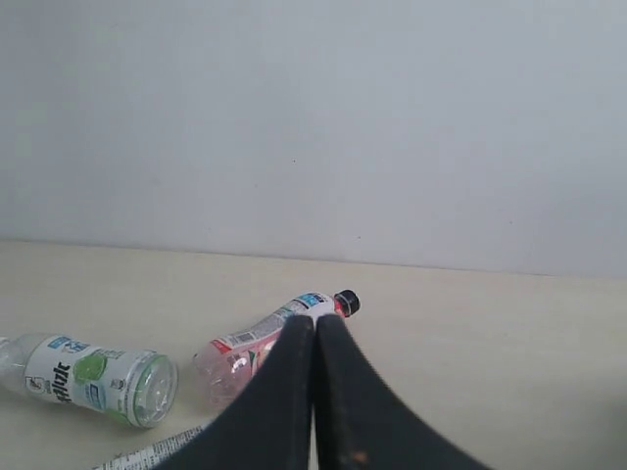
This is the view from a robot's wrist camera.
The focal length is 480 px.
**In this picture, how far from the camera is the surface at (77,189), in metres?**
The surface at (77,189) has a depth from the camera of 0.824 m.

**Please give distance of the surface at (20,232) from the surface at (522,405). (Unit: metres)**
The vector from the surface at (20,232) to the surface at (522,405) has a length of 0.876 m.

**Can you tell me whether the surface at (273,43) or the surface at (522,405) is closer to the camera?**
Between the surface at (273,43) and the surface at (522,405), the lens is nearest to the surface at (522,405).

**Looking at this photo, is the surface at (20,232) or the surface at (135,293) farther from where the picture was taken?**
Given the surface at (20,232) and the surface at (135,293), the farther one from the lens is the surface at (20,232).

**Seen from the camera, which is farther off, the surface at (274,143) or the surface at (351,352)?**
Of the surface at (274,143) and the surface at (351,352), the one with the larger depth is the surface at (274,143).

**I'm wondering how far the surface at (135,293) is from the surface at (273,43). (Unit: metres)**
Straight-line distance, the surface at (273,43) to the surface at (135,293): 0.406 m.

